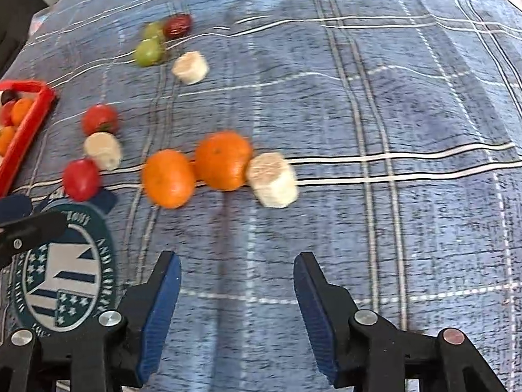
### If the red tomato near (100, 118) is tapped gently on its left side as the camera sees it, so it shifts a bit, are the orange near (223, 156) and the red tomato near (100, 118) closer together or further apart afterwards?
closer together

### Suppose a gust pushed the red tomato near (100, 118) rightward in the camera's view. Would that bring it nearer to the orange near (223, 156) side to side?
yes

